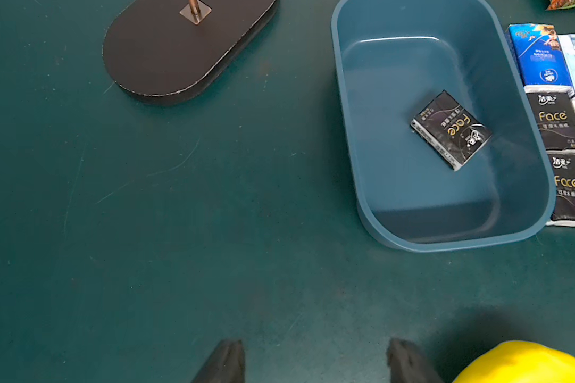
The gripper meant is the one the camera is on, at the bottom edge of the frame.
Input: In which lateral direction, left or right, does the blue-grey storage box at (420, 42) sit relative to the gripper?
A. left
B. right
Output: B
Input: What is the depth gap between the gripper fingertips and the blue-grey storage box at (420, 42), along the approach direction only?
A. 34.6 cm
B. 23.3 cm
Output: A
